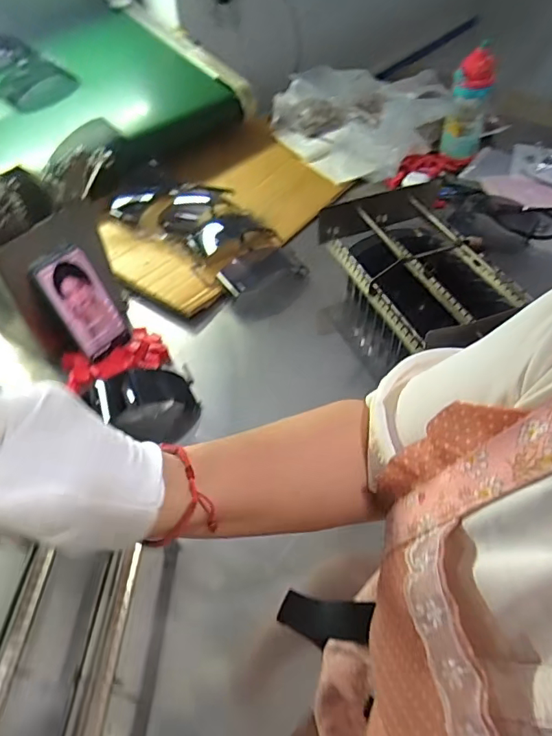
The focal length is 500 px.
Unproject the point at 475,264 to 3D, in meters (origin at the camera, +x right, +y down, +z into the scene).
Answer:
(0.295, -0.154, 0.743)

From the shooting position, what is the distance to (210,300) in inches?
31.66

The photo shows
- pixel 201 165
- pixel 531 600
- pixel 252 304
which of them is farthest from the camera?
pixel 201 165

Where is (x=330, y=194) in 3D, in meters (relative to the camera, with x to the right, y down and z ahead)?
(0.114, -0.366, 1.054)

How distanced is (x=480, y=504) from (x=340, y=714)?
11.29 inches

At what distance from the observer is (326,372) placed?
0.872 meters

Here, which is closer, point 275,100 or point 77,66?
point 77,66

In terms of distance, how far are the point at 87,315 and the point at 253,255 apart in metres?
0.297

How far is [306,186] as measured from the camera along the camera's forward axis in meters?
1.047

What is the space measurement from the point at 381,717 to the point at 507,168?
3.615 feet

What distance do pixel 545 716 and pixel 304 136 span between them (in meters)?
1.152

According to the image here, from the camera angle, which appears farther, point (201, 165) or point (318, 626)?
point (201, 165)

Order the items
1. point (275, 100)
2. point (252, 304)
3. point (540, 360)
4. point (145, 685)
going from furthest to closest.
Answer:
point (275, 100) > point (252, 304) > point (145, 685) > point (540, 360)

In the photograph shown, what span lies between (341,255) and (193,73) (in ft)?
2.167

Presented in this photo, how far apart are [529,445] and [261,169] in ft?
3.232

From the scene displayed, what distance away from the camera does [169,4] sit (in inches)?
48.71

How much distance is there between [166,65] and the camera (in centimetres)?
111.5

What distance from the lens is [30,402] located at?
0.752 ft

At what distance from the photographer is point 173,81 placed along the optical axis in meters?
1.153

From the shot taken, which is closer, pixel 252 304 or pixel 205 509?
pixel 205 509

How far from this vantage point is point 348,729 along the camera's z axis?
424mm

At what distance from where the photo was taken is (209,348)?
76.3 cm

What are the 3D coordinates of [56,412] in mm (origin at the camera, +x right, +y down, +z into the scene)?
(-103, 21, 234)
